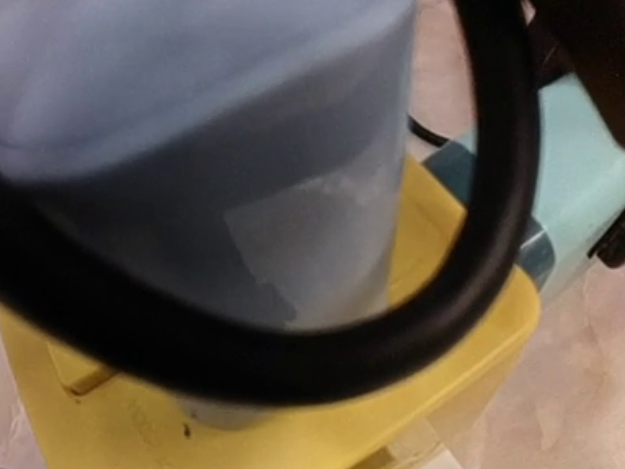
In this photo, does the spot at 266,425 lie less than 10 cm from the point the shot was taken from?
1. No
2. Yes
2.

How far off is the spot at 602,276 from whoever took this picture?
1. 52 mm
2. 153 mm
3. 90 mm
2.

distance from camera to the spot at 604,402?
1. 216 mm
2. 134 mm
2.

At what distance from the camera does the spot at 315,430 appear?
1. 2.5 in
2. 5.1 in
1.

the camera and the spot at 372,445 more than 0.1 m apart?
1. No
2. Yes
1.

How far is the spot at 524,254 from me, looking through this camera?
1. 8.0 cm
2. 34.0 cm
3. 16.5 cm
1.

